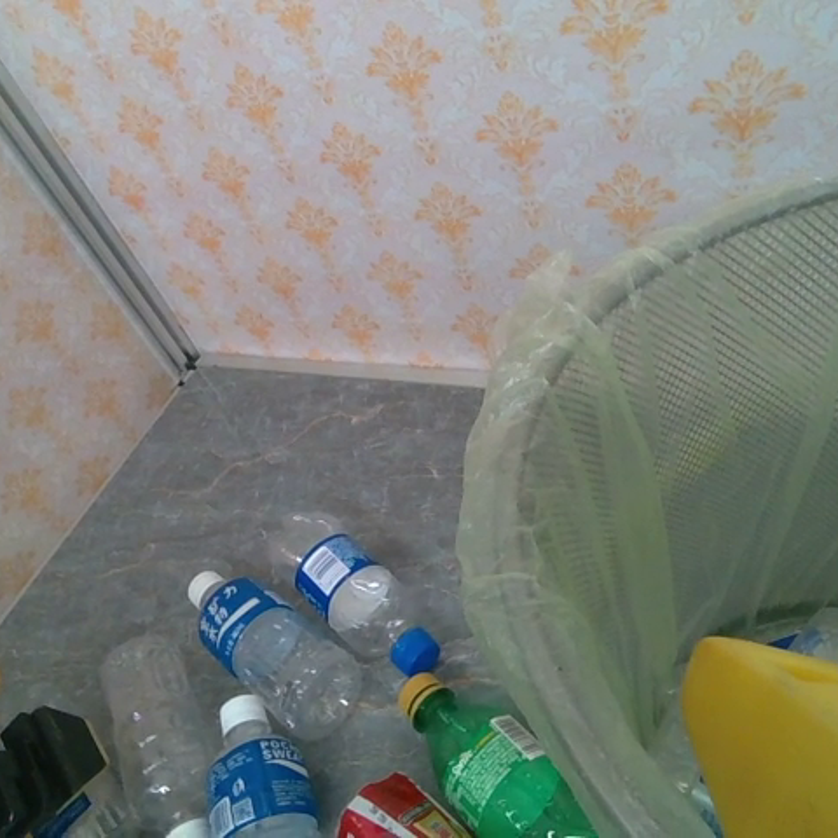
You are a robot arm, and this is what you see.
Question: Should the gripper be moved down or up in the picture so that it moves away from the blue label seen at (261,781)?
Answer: up

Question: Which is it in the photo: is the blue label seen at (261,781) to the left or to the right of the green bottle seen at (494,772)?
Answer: left

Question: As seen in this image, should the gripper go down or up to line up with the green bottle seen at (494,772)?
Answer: down

